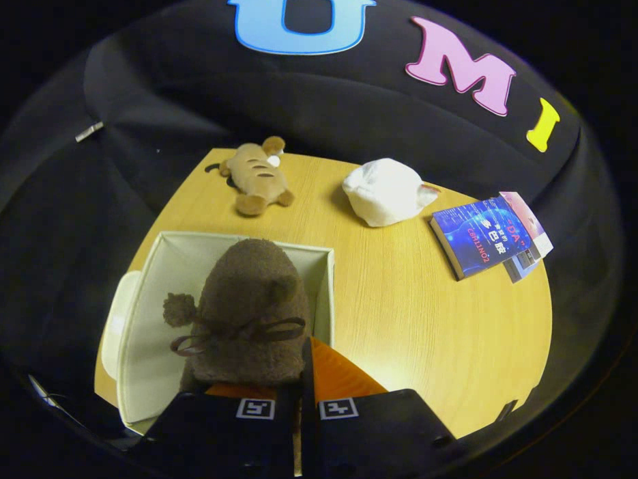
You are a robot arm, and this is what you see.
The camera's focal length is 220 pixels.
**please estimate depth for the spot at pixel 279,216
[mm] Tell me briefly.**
Roughly 444 millimetres.

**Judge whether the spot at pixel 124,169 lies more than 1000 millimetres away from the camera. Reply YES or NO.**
NO.

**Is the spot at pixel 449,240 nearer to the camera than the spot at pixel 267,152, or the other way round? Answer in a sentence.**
That's the spot at pixel 449,240.

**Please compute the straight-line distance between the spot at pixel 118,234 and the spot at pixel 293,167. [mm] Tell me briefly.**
Close to 652 millimetres.

